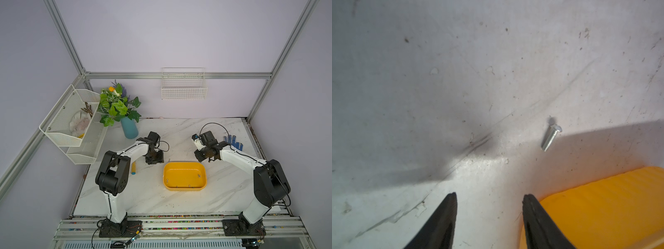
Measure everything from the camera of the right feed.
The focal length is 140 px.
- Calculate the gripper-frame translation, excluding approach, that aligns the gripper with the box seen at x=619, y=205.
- About 0.120 metres to the right and 0.036 metres down.
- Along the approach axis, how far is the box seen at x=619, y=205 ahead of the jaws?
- Close to 0.022 metres.
